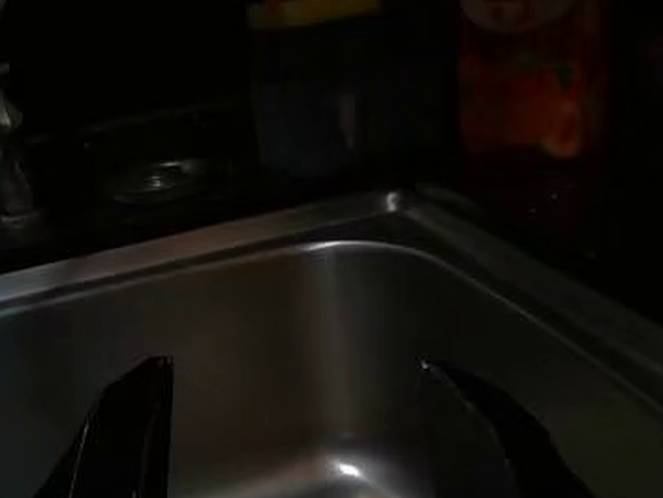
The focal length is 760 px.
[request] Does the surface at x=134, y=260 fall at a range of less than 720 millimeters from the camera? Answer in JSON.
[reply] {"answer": true}
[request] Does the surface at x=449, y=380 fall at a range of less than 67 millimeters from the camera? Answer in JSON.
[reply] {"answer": false}
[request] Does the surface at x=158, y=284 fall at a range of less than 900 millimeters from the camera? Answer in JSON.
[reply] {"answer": true}
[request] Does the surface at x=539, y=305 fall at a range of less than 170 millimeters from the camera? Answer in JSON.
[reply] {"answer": false}
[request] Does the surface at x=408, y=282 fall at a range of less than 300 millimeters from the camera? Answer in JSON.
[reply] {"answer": false}
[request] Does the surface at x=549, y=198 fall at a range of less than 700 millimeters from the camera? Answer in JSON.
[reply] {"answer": true}
